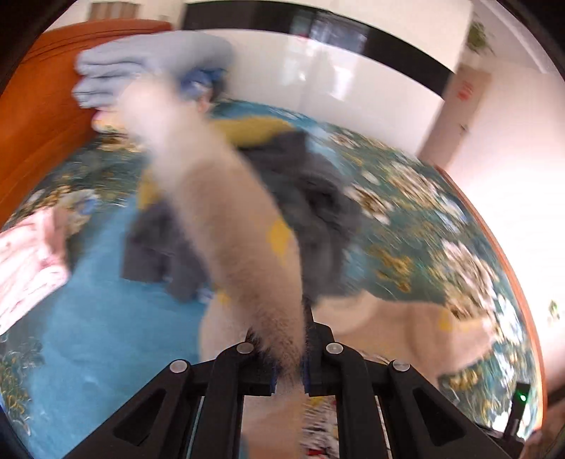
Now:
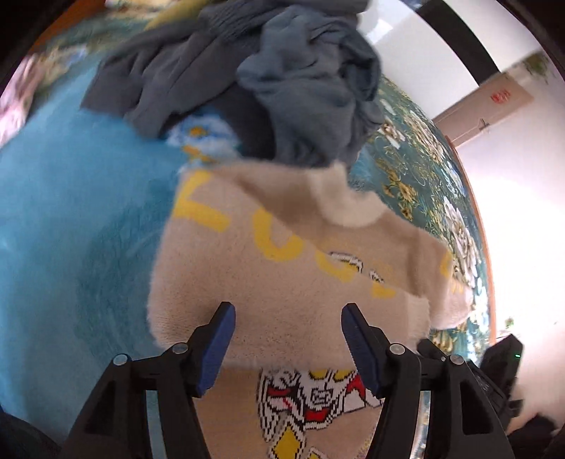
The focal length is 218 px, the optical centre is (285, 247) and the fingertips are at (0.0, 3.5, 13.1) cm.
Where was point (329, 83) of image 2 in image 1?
[302, 233]
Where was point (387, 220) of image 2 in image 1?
[382, 309]
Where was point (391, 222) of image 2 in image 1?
[385, 309]
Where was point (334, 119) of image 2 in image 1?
[313, 266]
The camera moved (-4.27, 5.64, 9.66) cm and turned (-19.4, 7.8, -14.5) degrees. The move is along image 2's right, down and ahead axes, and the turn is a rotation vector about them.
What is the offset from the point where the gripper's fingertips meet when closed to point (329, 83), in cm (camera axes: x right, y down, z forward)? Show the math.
In image 1: (302, 233)
Lens distortion: too large to triangulate
Depth by eye ≈ 17.3 cm
Right of the camera ≈ 4.6 cm
Down from the camera ≈ -17.0 cm
Offset = (right, down, depth) - fingertips = (4.6, -17.0, 17.3) - (0.0, 3.5, 13.1) = (4.6, -20.5, 4.2) cm
Would closing now pinch that exact spot? no
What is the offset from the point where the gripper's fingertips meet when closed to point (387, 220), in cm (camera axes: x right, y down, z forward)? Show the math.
In image 1: (382, 309)
Lens distortion: noticeable, but triangulation still works here
Without the rotation = (382, 309) rotated by (19.4, -7.8, 14.5) degrees = (337, 250)
Disparity in x = 337 - 387 = -50 px
Pixels from centre = 337 - 285 = 52 px
Depth = (focal length × move right - pixels from centre × move ahead) / disparity = (218 × (-4.27) - 52 × 9.66) / (-50) = (-930.86 - 502.32) / (-50) = -1433.18 / (-50) = 28.7 cm
Right of the camera ≈ 14.9 cm
Down from the camera ≈ -3.9 cm
Offset = (right, down, depth) - fingertips = (14.9, -3.9, 28.7) - (0.0, 3.5, 13.1) = (14.9, -7.4, 15.6) cm
Would closing now pinch that exact spot? no
